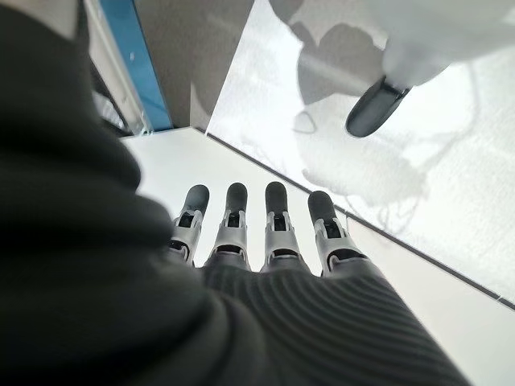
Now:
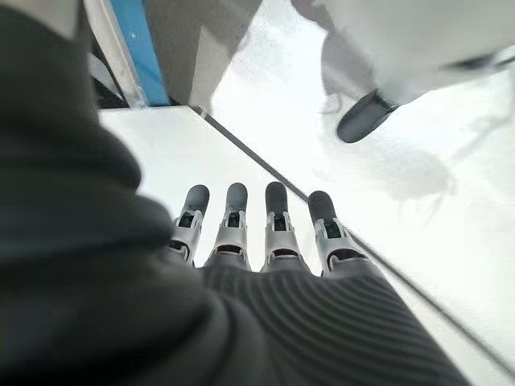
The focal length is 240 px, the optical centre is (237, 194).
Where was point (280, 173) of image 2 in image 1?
[292, 179]
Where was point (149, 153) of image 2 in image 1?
[161, 176]
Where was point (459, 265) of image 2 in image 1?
[496, 247]
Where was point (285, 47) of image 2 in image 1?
[279, 54]
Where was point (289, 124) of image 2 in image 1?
[294, 128]
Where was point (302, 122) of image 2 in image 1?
[307, 125]
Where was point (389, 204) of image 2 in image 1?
[412, 194]
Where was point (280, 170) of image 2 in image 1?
[291, 176]
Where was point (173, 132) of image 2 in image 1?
[180, 152]
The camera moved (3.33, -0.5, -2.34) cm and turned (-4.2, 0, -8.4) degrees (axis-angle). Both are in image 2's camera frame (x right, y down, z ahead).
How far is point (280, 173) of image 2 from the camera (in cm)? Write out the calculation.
In image 1: (292, 179)
Lens distortion: small
Corrected for the turn = (292, 179) rotated by (4.2, 0, 8.4) degrees = (295, 170)
Shift in x = 295 - 280 = 15 px
Pixels from centre = 295 - 237 = 58 px
Depth = (focal length * move right - pixels from centre * move ahead) / shift = (240 * 3.33 - 58 * (-2.34)) / 15 = (799.2 - (-135.72)) / 15 = 934.92 / 15 = 62.3 cm
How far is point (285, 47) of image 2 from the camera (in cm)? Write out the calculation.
In image 1: (279, 54)
Lens distortion: small
Corrected for the turn = (279, 54) rotated by (4.2, 0, 8.4) degrees = (303, 38)
Shift in x = 303 - 285 = 18 px
Pixels from centre = 303 - 237 = 66 px
Depth = (focal length * move right - pixels from centre * move ahead) / shift = (240 * 3.33 - 66 * (-2.34)) / 18 = (799.2 - (-154.44)) / 18 = 953.64 / 18 = 53.0 cm
